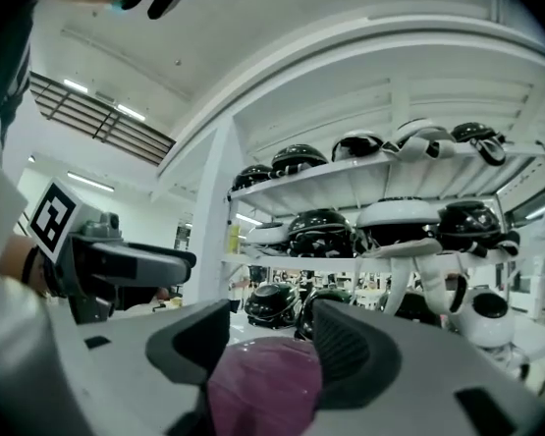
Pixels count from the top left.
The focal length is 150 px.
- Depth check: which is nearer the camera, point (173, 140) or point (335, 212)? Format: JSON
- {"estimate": "point (335, 212)"}
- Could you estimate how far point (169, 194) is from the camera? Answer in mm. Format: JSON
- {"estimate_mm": 3016}
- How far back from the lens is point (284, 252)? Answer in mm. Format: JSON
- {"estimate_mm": 791}
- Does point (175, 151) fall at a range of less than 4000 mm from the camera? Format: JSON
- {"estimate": true}
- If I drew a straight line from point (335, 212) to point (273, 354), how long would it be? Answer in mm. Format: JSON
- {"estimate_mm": 629}
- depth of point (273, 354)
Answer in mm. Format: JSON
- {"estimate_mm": 237}
